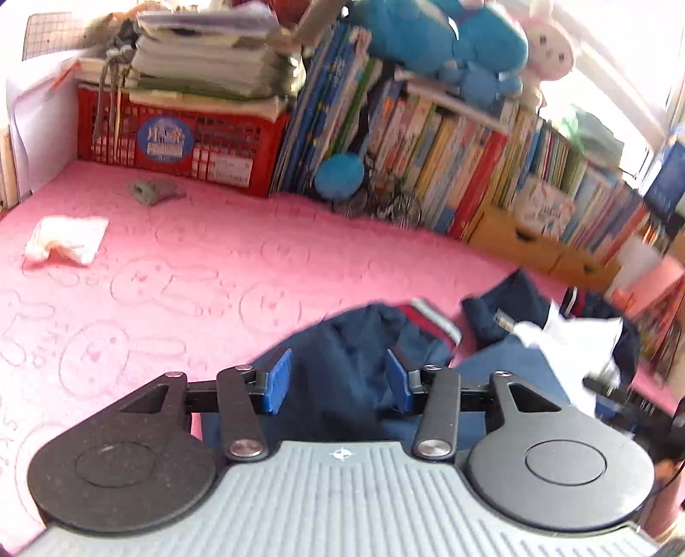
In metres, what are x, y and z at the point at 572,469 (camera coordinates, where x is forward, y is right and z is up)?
(0.040, 0.043, -0.036)

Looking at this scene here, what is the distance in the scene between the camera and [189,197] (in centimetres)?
40.6

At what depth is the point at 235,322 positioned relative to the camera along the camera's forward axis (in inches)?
10.39

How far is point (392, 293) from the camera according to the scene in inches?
14.98

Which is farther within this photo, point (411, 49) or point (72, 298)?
point (411, 49)

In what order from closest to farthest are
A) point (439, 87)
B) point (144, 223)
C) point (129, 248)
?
point (129, 248) → point (144, 223) → point (439, 87)

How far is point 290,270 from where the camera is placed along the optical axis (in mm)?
350

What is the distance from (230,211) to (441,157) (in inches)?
14.13

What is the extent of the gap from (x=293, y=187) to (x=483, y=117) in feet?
1.118

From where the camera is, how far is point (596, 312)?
454mm

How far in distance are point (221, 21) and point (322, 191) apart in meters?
0.291

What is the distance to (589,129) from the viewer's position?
0.491m

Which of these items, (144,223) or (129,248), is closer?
(129,248)

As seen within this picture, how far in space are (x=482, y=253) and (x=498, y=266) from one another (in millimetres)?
39

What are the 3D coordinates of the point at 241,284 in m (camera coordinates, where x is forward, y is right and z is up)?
(0.305, -0.098, -0.007)

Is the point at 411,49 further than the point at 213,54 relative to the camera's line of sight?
Yes

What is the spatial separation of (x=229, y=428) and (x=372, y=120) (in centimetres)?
48.1

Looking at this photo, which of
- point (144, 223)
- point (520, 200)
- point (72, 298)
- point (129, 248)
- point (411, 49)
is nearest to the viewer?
point (72, 298)

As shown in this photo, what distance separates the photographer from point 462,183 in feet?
1.744

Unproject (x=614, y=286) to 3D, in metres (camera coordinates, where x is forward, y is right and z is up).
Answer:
(0.598, 0.700, -0.024)

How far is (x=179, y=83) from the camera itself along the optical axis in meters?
0.318

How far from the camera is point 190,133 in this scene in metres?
0.404

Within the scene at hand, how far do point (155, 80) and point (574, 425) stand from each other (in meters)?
0.496
